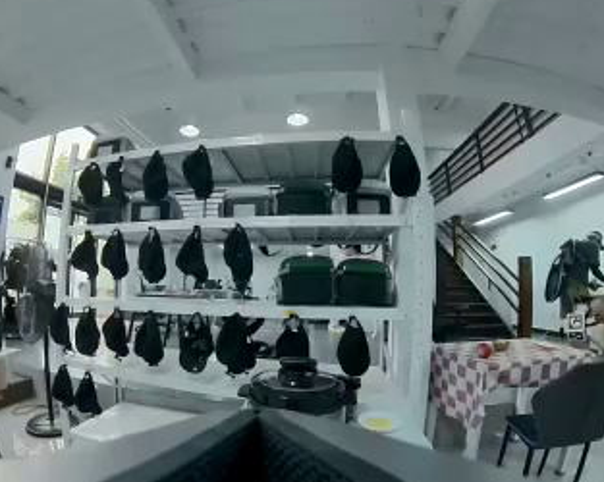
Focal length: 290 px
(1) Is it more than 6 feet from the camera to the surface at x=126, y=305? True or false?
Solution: False.
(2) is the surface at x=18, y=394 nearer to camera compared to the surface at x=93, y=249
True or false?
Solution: False.
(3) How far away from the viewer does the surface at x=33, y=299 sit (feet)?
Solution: 5.1 feet.
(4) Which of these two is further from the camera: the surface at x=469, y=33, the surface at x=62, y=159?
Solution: The surface at x=62, y=159.
